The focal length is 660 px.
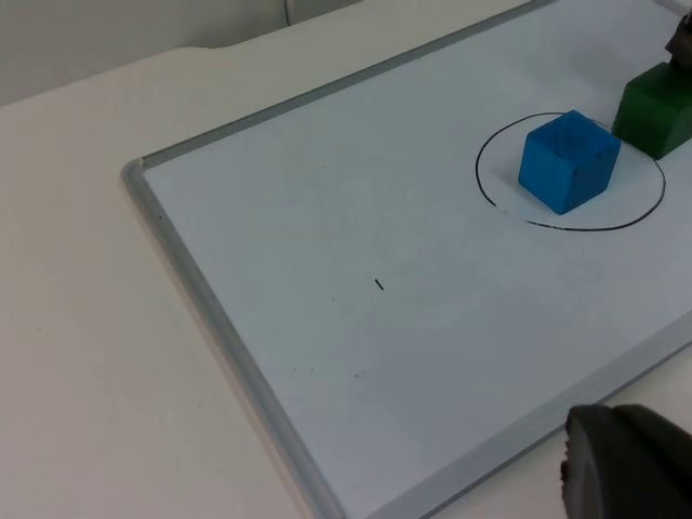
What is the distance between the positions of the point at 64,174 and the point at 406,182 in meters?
0.30

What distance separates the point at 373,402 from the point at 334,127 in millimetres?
288

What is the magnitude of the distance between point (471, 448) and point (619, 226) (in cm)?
22.1

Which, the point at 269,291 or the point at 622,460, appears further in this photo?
the point at 269,291

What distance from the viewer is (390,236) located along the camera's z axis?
1.700 feet

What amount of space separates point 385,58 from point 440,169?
0.18 metres

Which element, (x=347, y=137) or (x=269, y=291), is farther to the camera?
(x=347, y=137)

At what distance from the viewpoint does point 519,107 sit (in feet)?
2.01

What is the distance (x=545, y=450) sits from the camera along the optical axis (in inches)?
15.74

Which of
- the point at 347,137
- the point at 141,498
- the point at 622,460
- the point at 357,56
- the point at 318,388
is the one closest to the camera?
the point at 622,460

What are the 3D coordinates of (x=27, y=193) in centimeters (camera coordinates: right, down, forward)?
(-27.9, -6.8, 57.8)

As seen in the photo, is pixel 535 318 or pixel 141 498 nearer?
pixel 141 498

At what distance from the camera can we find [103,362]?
459mm

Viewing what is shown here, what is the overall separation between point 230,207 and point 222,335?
13.0 cm

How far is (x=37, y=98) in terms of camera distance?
0.67 metres

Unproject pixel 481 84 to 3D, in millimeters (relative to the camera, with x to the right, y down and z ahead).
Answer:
(126, -179, 640)

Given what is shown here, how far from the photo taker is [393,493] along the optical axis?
38.6 cm

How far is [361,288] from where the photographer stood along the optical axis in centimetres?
48.6

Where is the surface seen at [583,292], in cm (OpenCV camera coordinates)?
(16.5, 1.5, 47.1)

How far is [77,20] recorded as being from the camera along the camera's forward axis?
658mm

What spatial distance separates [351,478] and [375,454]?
0.02m

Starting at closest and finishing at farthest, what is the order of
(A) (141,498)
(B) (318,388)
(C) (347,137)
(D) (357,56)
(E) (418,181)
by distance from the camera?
1. (A) (141,498)
2. (B) (318,388)
3. (E) (418,181)
4. (C) (347,137)
5. (D) (357,56)

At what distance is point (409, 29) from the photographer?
71.8 centimetres
